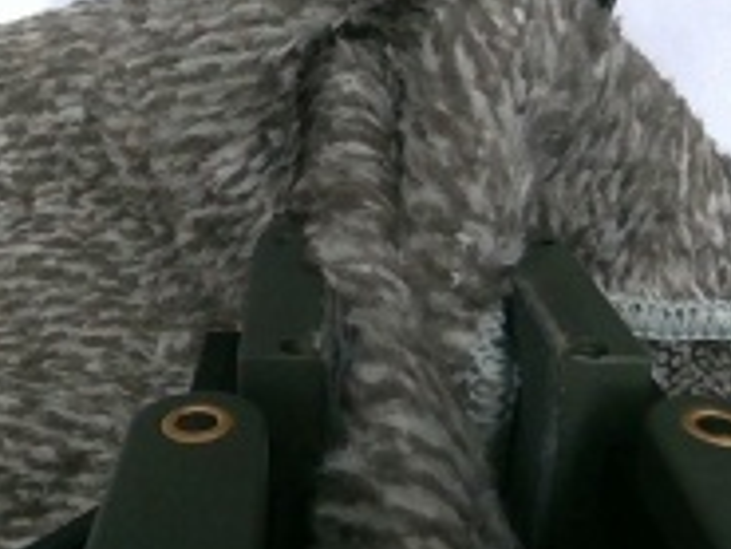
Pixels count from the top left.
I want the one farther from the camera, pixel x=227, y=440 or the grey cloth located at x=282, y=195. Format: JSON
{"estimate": "grey cloth located at x=282, y=195"}
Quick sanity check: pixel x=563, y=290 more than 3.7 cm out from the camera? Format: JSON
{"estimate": true}
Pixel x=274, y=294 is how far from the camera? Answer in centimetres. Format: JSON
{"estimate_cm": 8.3}
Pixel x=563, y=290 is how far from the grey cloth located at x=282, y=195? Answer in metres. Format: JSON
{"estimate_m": 0.033}
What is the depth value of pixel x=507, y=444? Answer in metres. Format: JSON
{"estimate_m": 0.084}
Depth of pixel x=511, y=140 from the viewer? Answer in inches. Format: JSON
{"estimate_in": 3.5}
